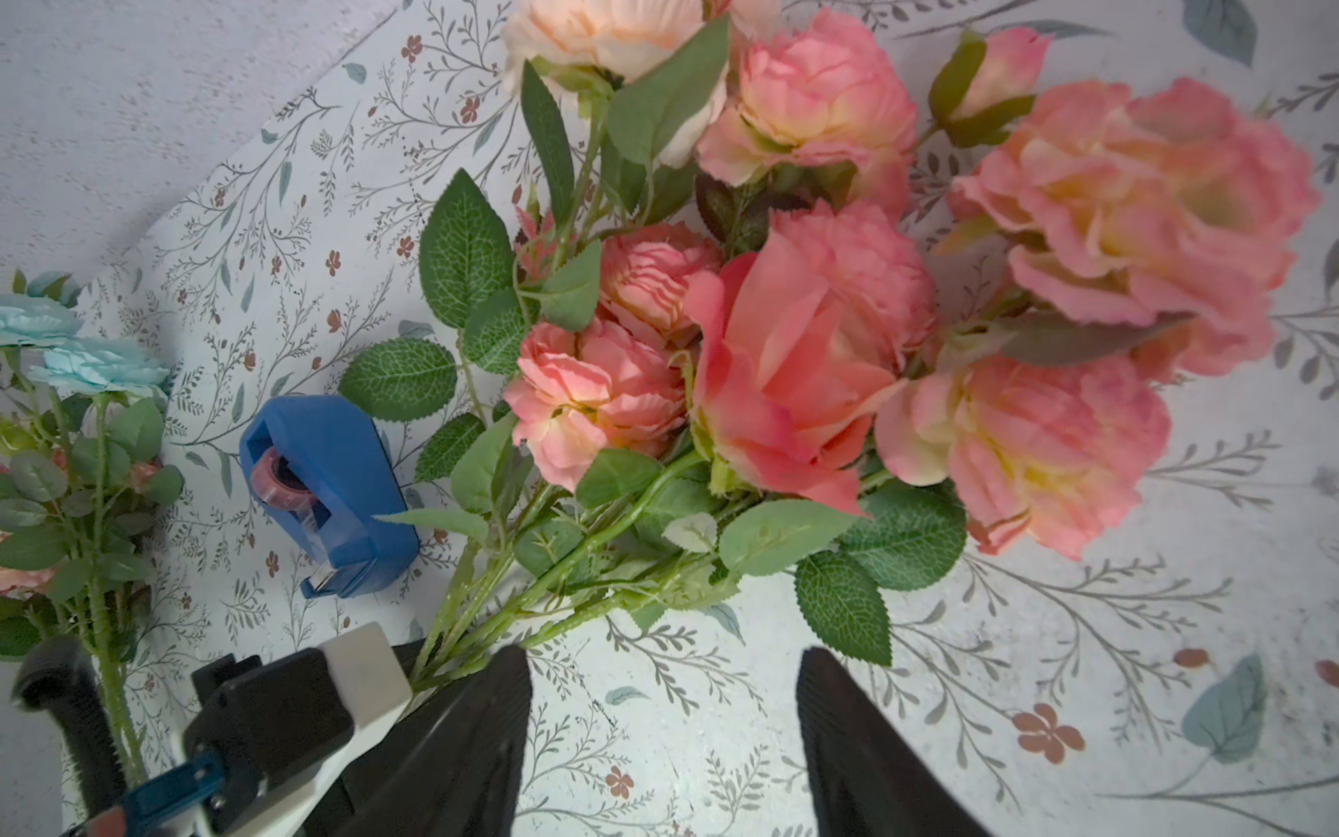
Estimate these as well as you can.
> Consider two statements: the blue tape dispenser is to the right of the bouquet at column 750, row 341, and the blue tape dispenser is to the left of the bouquet. Which statement fails, the first claim or the second claim?
The first claim
> If both were the same real size, which would look smaller in the photo: the blue tape dispenser or the bouquet?
The blue tape dispenser
> In the camera image, which one lacks the other on its left side: the blue tape dispenser or the bouquet?
The blue tape dispenser
